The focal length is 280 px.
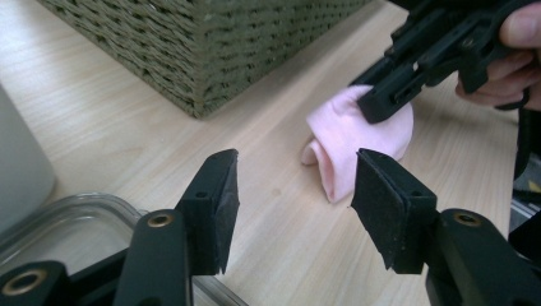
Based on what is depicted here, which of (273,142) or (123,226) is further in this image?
(273,142)

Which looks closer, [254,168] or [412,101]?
[254,168]

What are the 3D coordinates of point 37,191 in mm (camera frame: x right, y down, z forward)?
(-117, 19, 137)

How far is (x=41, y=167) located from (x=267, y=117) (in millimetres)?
145

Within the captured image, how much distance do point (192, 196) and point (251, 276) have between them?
0.096 metres

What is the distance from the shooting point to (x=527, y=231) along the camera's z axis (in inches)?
15.34

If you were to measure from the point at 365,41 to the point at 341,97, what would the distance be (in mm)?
182

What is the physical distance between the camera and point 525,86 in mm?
202

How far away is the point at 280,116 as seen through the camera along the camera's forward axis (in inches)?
8.89

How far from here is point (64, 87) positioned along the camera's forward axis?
199 mm

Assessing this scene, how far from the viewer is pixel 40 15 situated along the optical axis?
23.8 centimetres

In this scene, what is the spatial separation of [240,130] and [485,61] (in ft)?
0.539

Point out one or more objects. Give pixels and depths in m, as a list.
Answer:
- pink cloth (356, 139): 0.185 m

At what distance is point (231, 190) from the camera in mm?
90

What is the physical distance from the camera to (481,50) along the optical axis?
17.0 cm

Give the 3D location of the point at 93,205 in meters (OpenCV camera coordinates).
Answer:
(-0.098, 0.029, 0.152)

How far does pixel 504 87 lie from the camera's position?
0.203 m

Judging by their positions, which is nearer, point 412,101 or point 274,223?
point 274,223
